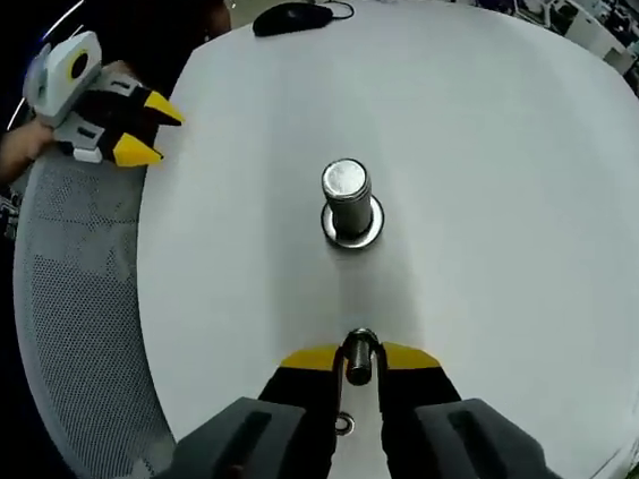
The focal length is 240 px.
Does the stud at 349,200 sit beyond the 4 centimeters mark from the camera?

yep

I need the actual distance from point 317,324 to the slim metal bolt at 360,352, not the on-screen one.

3.7 centimeters

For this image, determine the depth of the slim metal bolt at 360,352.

11.2 centimeters

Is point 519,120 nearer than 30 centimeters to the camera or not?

yep

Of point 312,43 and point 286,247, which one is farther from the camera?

point 312,43

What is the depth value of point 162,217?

18.8 centimeters

